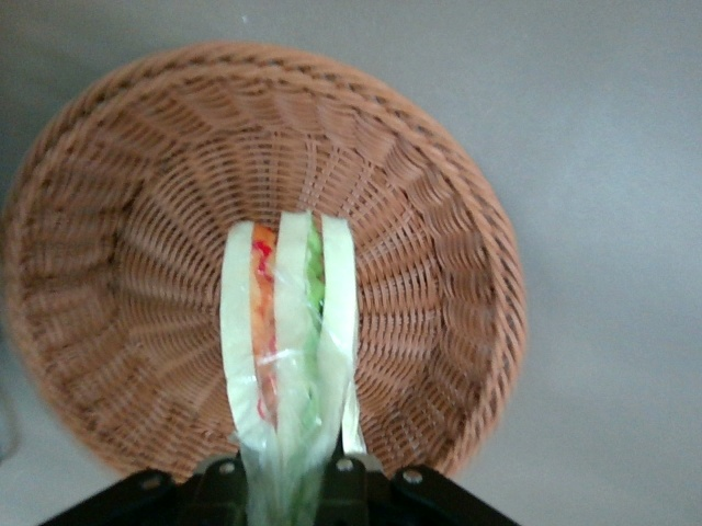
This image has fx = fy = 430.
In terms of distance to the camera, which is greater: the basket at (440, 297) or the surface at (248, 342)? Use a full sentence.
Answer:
Measured from the camera, the farther of the basket at (440, 297) and the surface at (248, 342) is the basket at (440, 297).
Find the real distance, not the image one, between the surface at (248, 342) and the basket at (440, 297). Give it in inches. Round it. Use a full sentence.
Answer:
As the crow flies, the surface at (248, 342) to the basket at (440, 297) is 6 in.
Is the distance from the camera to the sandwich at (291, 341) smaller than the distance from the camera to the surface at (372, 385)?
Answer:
Yes.
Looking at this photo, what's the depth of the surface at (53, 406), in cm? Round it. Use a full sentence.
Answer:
From where the picture was taken, the surface at (53, 406) is about 26 cm away.
